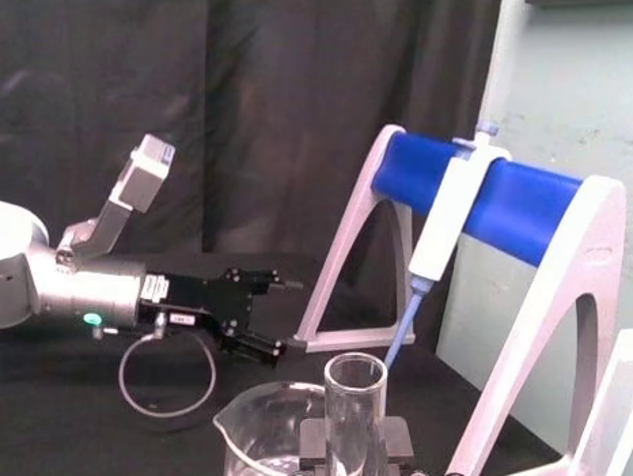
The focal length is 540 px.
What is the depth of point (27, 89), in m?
0.74
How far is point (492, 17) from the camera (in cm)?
88.5
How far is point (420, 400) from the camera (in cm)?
58.6
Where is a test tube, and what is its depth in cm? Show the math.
Location: (355, 374)
Endpoints: (326, 448), (383, 448)
Size in the image = 383 − 326 = 57 px
True size ≈ 1.5 cm
Depth = focal length × true size ÷ size in the image = 540 × 1.5 ÷ 57 = 14.2 cm
